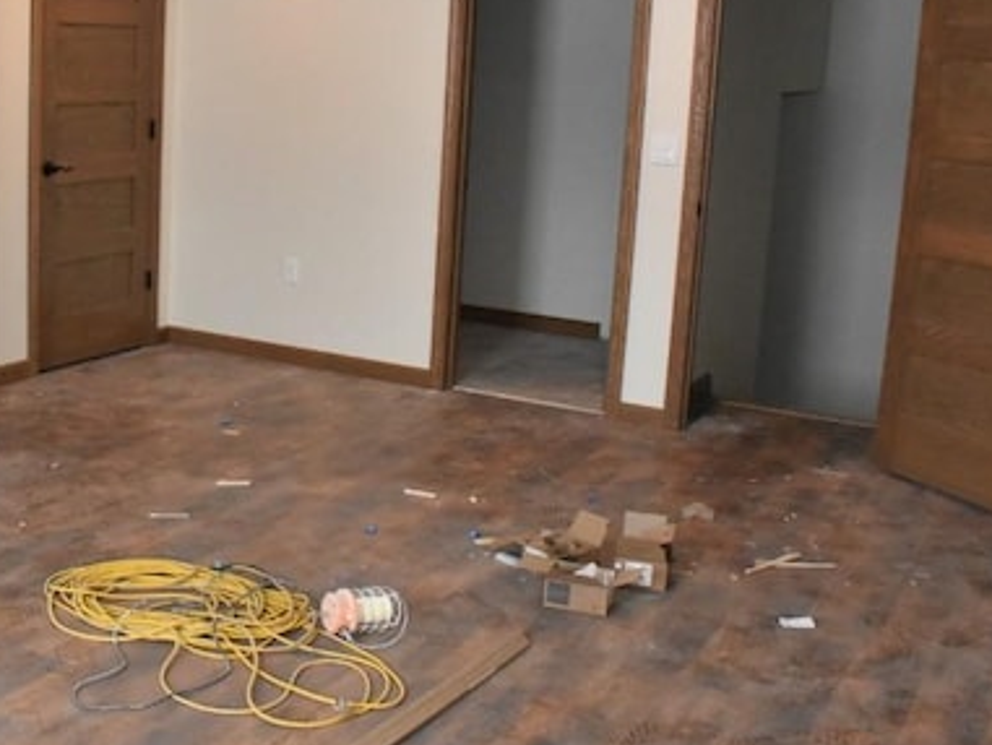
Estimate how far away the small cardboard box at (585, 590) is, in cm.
428.9
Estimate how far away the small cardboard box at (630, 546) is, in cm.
464.5
